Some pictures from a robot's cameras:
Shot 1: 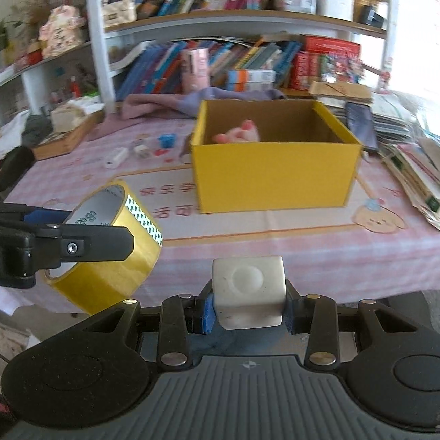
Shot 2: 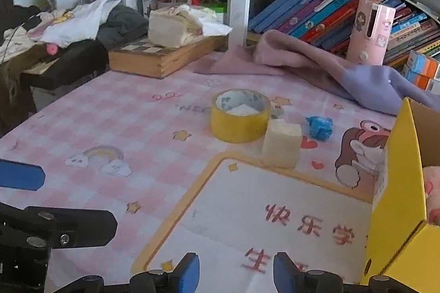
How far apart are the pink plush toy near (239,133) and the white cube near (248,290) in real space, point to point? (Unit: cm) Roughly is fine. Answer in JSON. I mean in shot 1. {"value_cm": 38}
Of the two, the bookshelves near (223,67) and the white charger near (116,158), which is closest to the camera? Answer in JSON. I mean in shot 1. {"value": "white charger"}
